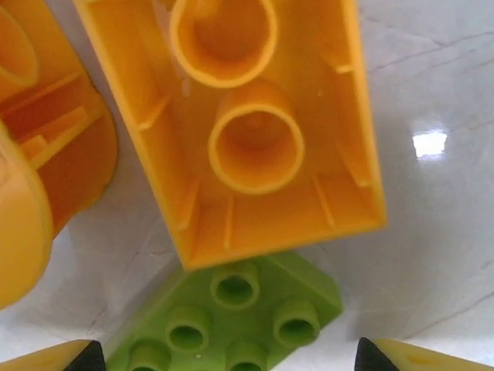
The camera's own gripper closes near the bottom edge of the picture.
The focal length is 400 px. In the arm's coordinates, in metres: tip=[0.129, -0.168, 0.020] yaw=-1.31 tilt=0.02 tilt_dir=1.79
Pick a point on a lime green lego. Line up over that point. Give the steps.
Lime green lego: pixel (210, 334)
Where the gripper would land: (229, 360)
Offset right in the image ≈ -0.003 m
Offset up in the image ≈ 0.011 m
Image right, in the arm's axes = (cos(yaw), sin(yaw)) = (cos(-1.31), sin(-1.31)) = (0.258, -0.966)
Image up, in the arm's axes = (-sin(yaw), cos(yaw)) = (0.966, 0.258)
Move = offset right × image right + offset up × image up = -0.003 × (0.258, -0.966) + 0.011 × (0.966, 0.258) = (0.010, 0.006) m
Target = tip + move = (0.129, -0.168) + (0.010, 0.006) = (0.139, -0.162) m
Length of the move = √(0.010² + 0.006²) = 0.012 m
Already lined up (within 0.02 m)? 0.012 < 0.02, so yes
